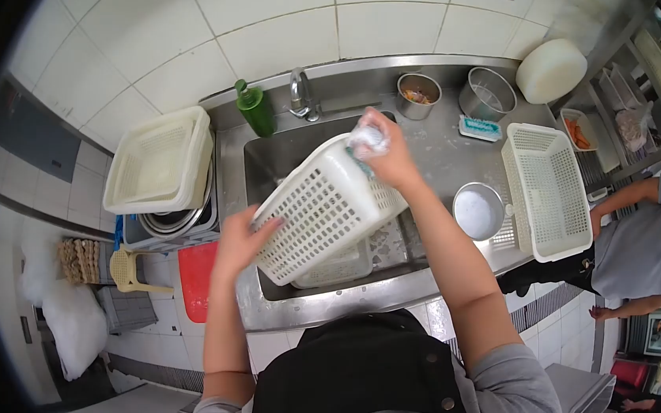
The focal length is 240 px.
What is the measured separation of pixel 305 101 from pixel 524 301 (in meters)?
1.837

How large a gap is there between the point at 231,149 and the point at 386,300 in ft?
2.210

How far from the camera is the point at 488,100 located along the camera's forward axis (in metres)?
0.656

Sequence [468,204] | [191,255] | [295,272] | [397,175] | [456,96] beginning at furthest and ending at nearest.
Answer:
1. [191,255]
2. [456,96]
3. [468,204]
4. [295,272]
5. [397,175]

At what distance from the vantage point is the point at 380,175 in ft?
1.087

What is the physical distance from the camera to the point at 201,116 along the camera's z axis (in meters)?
0.576

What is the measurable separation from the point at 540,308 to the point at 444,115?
1.745 m

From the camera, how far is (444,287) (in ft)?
1.147

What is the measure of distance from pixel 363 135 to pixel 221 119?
663 millimetres

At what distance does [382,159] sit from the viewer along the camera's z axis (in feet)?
1.052

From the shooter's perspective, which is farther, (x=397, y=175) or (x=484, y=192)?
(x=484, y=192)

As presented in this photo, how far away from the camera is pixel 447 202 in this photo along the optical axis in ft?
2.160

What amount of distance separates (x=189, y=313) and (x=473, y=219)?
3.934ft

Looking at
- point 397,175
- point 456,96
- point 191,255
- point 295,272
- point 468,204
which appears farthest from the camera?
point 191,255

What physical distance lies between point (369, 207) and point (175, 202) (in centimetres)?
46.7

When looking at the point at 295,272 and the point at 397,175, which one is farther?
the point at 295,272

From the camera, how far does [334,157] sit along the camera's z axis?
330mm

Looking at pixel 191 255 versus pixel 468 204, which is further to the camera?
pixel 191 255

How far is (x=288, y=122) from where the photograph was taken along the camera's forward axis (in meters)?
0.756

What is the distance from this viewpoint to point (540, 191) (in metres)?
0.618

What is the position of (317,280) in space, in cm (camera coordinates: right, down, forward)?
(-5.2, 28.4, 91.3)

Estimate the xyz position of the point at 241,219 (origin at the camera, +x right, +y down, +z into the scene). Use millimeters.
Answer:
(-143, 21, 375)

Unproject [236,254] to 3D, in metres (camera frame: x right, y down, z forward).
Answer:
(-0.149, 0.074, 0.359)
